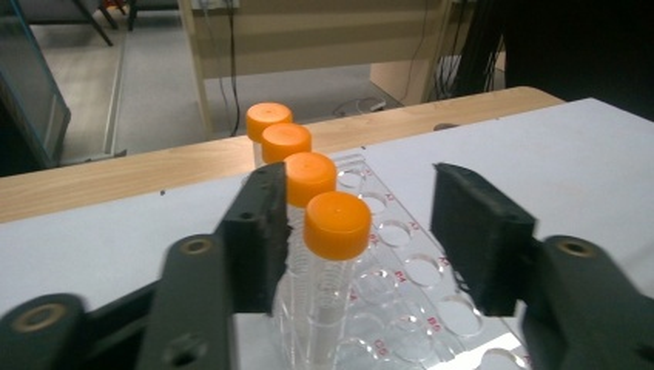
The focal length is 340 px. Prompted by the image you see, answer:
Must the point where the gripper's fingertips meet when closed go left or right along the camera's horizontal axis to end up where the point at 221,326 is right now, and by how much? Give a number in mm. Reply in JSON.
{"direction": "left", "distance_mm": 26}

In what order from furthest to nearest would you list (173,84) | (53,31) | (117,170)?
(53,31), (173,84), (117,170)

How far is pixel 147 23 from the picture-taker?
3306mm

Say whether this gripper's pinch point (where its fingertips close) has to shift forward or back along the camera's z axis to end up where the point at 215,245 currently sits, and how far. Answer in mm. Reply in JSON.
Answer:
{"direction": "back", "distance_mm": 39}

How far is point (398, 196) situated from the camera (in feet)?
0.982

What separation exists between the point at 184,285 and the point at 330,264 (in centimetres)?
5.1

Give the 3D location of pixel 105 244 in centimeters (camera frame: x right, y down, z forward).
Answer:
(-16.0, 4.3, 24.1)

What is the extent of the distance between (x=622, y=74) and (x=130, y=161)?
4.059 ft

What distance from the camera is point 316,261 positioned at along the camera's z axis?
9.9cm

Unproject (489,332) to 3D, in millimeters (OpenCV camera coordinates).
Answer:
(63, 57, 129)

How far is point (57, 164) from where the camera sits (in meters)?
1.350

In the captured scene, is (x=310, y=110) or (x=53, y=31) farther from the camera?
(x=53, y=31)

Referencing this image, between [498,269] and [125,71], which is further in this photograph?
[125,71]

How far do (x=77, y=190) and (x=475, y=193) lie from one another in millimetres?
357

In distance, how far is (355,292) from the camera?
0.142 meters

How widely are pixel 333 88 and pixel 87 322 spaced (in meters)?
2.223

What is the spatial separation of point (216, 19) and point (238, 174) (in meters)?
1.170

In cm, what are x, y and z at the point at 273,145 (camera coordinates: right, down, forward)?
(-2.1, -1.5, 13.2)

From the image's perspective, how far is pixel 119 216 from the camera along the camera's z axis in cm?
26.4

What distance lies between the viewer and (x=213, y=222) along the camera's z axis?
0.264 m

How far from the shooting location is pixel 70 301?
60 millimetres

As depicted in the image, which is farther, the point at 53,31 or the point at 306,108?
the point at 53,31

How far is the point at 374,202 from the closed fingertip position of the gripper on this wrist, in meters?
0.075

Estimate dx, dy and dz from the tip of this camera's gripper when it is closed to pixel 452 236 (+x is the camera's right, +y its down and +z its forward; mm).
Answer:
(27, 13, -15)

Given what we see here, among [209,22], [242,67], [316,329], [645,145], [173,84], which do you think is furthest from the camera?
[173,84]

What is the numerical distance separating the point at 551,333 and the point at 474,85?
60.97 inches

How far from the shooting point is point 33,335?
5.2 centimetres
